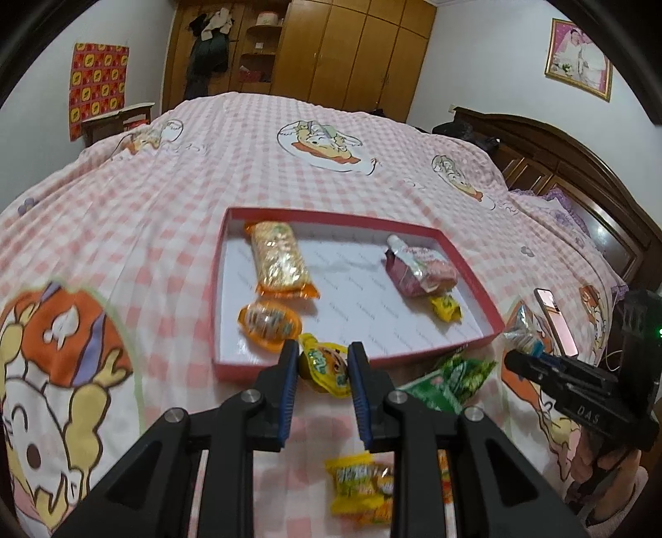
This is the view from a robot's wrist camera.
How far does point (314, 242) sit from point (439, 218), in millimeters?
about 274 millimeters
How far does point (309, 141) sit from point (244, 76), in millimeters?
about 2679 millimeters
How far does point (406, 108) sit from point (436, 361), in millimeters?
about 3215 millimeters
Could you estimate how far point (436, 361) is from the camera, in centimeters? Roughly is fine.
about 21 centimeters
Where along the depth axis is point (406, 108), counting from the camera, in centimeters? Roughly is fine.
about 239 centimeters
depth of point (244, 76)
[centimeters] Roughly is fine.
about 216 centimeters
